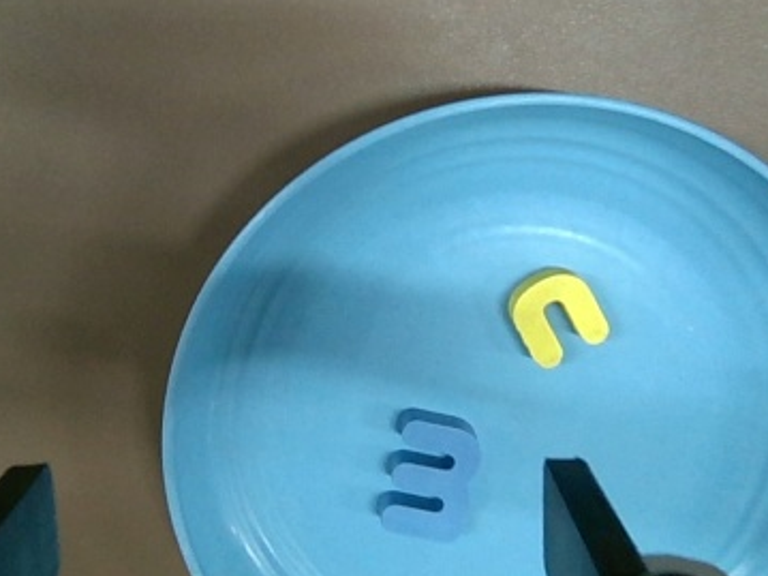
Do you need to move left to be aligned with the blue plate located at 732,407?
No
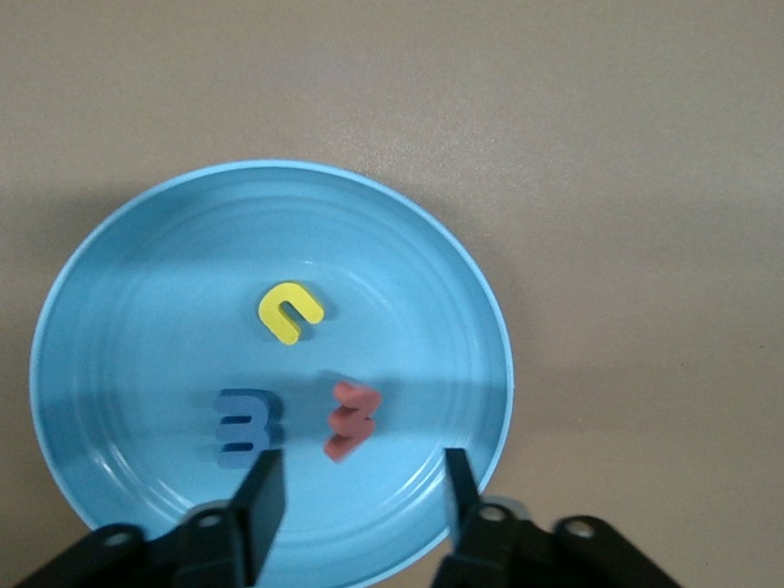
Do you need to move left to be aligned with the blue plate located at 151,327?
Yes
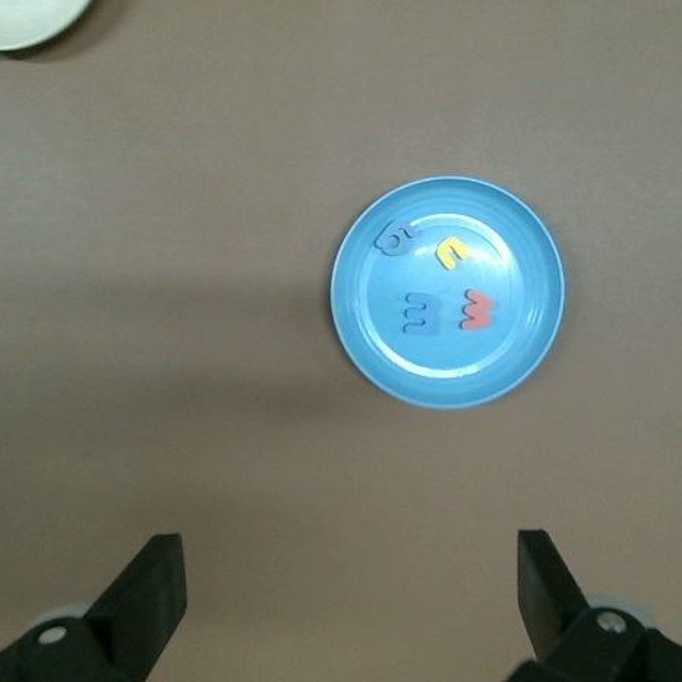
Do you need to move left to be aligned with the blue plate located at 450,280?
No
